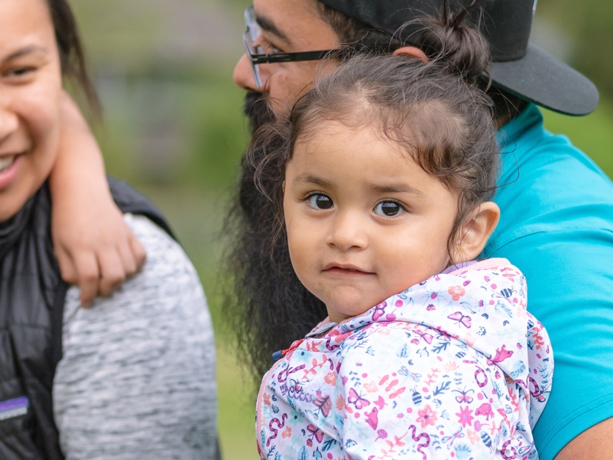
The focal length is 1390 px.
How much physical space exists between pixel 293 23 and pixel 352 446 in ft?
2.60

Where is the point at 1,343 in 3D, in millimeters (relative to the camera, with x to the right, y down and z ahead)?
(-588, 219, 2642)

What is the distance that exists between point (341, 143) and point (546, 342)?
1.33ft

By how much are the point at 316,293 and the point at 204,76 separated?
3034 centimetres

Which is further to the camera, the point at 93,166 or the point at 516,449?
the point at 93,166

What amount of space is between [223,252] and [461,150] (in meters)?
0.88

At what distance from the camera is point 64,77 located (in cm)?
294

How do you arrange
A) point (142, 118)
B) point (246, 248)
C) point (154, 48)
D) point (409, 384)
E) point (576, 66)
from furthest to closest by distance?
point (142, 118) → point (154, 48) → point (576, 66) → point (246, 248) → point (409, 384)

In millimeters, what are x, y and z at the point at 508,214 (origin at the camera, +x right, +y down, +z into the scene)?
(311, -24, 2180)

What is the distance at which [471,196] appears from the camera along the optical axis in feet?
6.90

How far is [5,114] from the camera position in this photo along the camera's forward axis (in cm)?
262

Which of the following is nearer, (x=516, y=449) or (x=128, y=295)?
(x=516, y=449)

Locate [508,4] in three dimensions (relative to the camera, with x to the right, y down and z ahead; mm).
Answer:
(329, -371, 2307)

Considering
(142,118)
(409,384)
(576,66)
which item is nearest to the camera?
(409,384)

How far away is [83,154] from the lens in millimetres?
2850

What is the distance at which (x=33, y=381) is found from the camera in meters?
2.63

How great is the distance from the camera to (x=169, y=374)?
8.67 ft

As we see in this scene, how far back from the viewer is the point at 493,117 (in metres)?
2.20

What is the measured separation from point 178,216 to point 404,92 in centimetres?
2058

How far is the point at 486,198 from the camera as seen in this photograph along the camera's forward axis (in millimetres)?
2180

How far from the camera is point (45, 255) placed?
2.73m

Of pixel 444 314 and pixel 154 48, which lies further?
pixel 154 48

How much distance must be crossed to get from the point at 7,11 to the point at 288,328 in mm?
835
